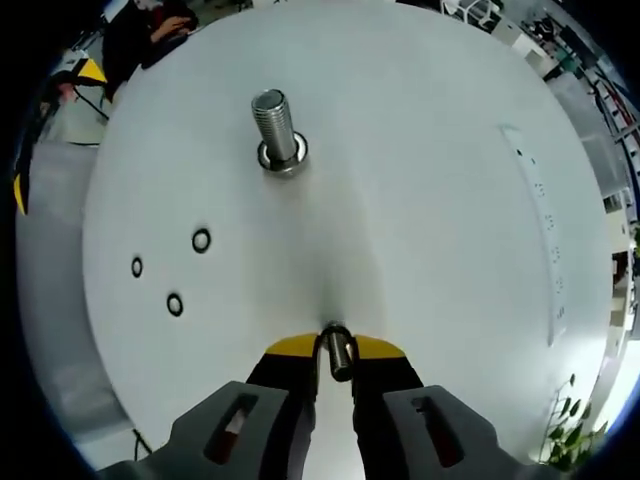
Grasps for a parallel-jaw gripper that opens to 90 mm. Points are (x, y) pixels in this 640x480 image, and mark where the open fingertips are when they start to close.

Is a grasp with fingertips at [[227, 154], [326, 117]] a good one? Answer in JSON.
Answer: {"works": true}

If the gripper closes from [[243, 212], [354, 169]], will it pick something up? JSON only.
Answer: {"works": false, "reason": "misses"}

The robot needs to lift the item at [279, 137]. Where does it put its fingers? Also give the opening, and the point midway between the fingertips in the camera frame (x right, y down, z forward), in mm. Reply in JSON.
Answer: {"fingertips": [[245, 146], [310, 124]], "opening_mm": 41, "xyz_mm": [-30, -66, 113]}

